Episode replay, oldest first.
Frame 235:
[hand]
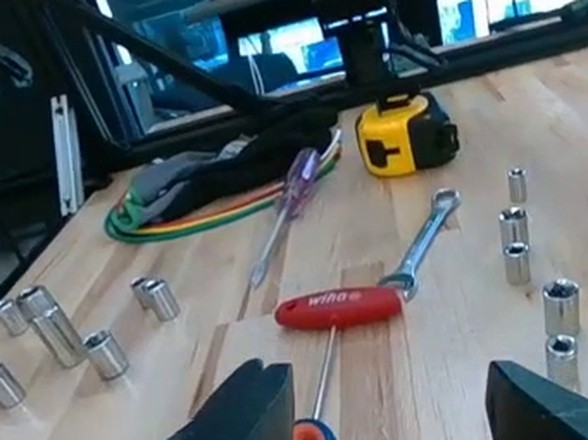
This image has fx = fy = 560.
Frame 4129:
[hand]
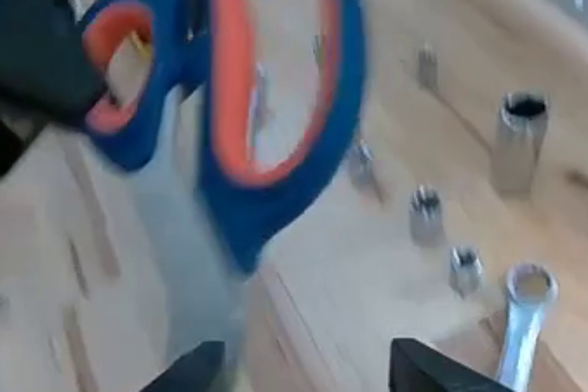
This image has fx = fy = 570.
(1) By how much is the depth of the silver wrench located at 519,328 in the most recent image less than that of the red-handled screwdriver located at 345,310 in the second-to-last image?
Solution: 7.1 centimetres
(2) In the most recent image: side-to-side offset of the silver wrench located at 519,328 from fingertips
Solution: Right: 10.7 centimetres
